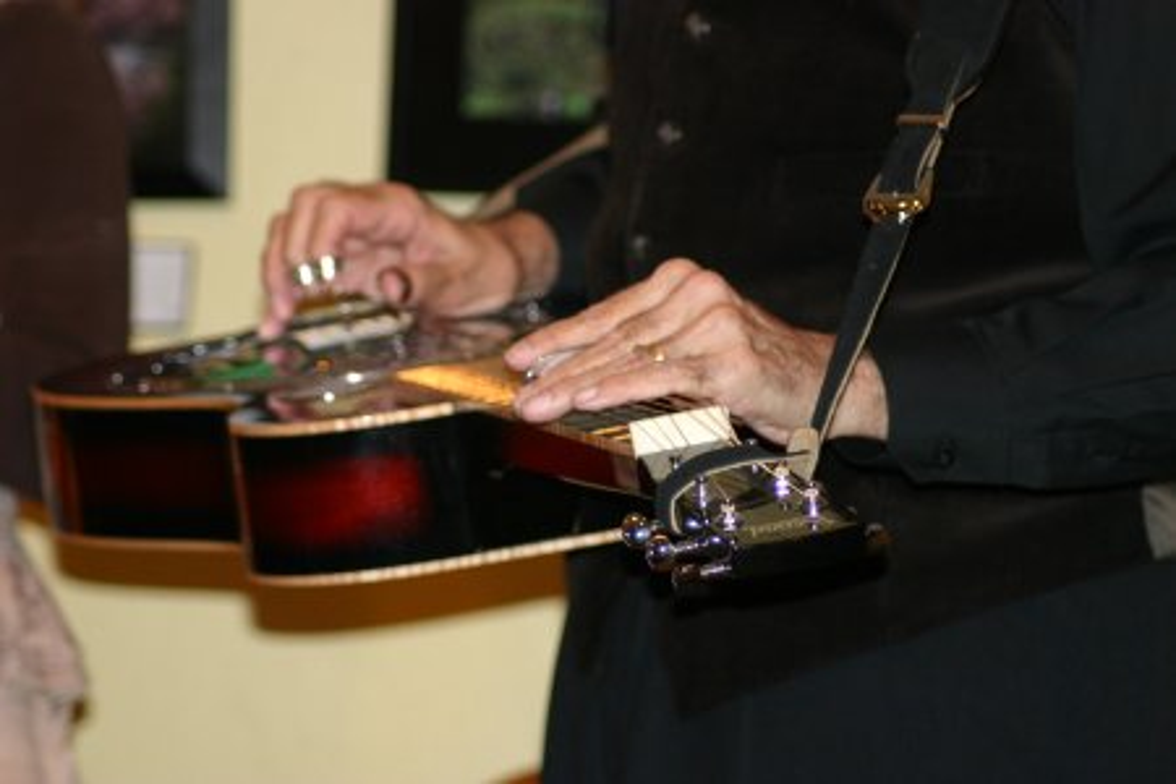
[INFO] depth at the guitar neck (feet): 6.3
